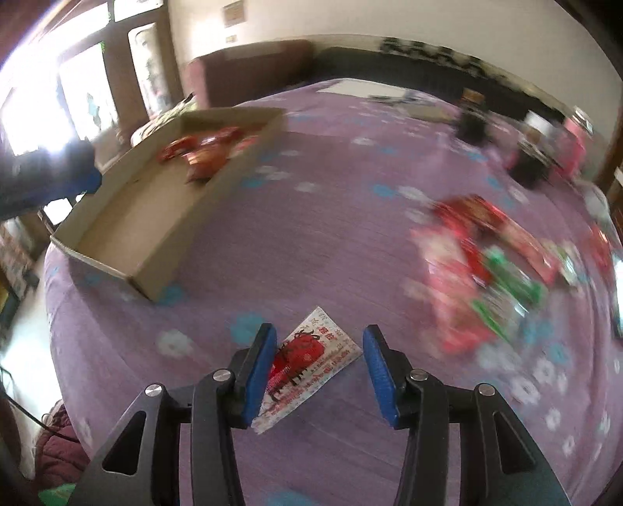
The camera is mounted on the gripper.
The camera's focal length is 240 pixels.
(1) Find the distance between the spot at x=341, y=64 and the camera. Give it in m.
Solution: The depth is 1.238 meters.
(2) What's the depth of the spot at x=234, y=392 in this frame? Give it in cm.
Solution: 6.9 centimeters or so.
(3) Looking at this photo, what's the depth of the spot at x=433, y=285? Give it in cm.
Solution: It's roughly 14.8 centimeters from the lens.
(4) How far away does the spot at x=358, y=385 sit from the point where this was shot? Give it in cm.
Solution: I'd say 11.8 centimeters.
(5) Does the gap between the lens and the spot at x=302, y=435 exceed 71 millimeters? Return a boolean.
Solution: True
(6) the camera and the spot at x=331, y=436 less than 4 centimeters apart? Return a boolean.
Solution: False
